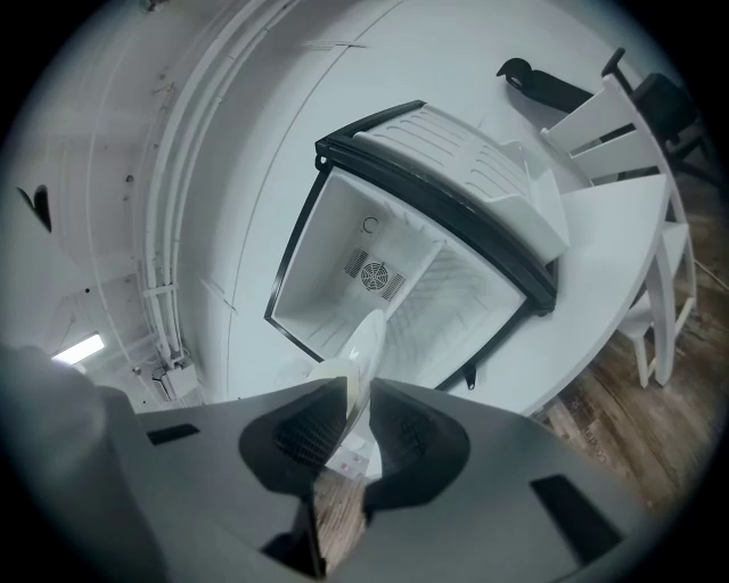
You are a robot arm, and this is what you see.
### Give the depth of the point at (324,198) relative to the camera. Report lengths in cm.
29.6 cm

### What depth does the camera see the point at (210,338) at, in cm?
187.3 cm

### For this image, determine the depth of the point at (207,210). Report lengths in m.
1.287 m

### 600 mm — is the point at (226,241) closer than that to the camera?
no

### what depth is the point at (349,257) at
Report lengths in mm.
524 mm

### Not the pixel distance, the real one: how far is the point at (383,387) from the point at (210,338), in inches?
109.4 in

